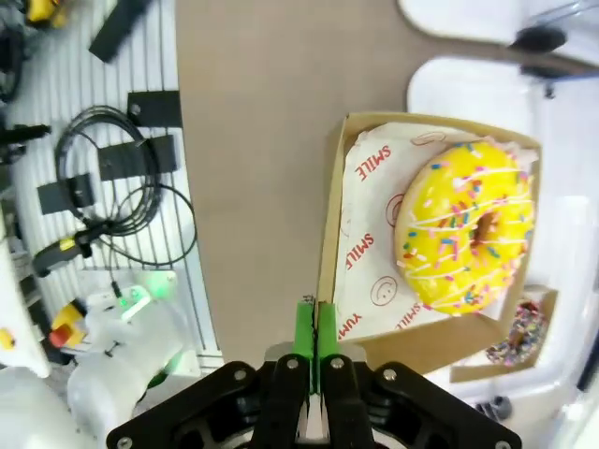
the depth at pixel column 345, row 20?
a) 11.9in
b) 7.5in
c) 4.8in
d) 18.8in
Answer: a)
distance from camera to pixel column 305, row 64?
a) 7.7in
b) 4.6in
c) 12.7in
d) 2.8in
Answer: c)
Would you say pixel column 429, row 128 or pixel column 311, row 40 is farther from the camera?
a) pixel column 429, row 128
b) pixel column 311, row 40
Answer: b)
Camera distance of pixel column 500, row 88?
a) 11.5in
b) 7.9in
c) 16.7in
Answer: a)
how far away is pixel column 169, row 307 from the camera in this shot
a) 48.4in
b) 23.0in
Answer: b)
